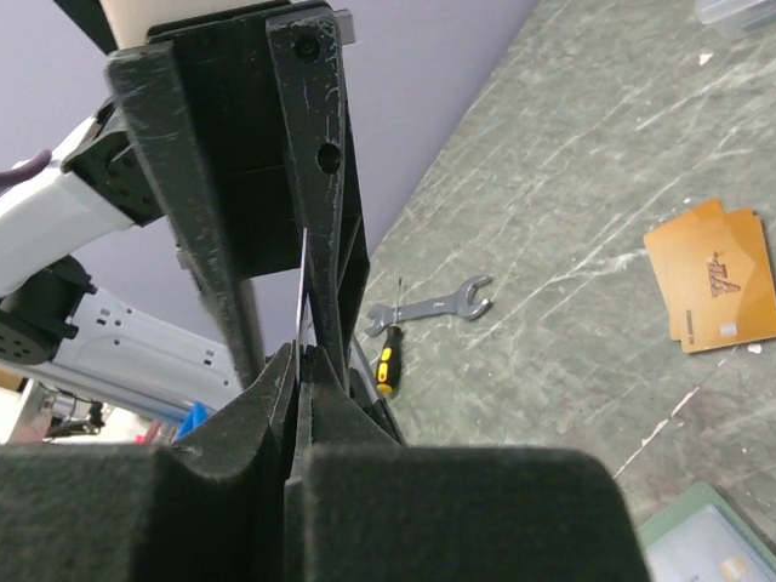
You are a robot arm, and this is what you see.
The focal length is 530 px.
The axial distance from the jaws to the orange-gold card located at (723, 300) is 12.7 cm.
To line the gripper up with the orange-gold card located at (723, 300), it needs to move 25.9 cm right.
